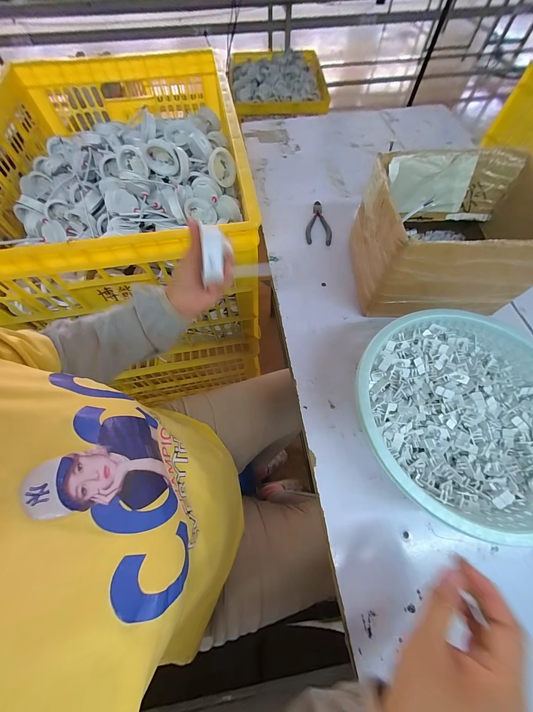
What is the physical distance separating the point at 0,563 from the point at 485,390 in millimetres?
444

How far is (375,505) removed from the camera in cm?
31.4

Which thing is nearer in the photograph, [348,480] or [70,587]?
[70,587]

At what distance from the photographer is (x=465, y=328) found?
33.3 centimetres

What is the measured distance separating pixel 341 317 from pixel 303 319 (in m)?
0.065

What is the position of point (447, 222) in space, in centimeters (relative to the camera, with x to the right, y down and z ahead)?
(31.1, -23.0, 43.5)

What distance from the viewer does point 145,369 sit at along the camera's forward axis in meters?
0.802

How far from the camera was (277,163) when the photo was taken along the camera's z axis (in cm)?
64.0

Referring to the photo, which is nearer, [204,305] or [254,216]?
[204,305]

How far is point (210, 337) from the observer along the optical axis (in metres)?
0.791

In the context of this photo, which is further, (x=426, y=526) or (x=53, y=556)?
(x=426, y=526)

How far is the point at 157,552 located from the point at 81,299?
21.38 inches

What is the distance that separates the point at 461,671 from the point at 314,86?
2681 millimetres

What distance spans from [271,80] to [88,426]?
2508mm

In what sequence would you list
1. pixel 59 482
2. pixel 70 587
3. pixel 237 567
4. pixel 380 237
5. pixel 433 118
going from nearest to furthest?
pixel 70 587, pixel 59 482, pixel 380 237, pixel 237 567, pixel 433 118

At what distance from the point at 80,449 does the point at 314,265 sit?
448mm

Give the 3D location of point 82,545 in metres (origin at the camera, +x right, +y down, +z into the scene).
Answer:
(-0.119, 0.121, 0.162)

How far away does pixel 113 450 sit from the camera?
0.680 ft

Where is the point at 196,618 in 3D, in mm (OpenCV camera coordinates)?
(-90, 339, 327)

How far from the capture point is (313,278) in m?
0.474

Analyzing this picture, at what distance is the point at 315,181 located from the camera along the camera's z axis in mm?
609

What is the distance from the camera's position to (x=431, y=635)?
18.9 centimetres

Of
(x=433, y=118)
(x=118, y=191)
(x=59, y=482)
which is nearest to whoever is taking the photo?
(x=59, y=482)
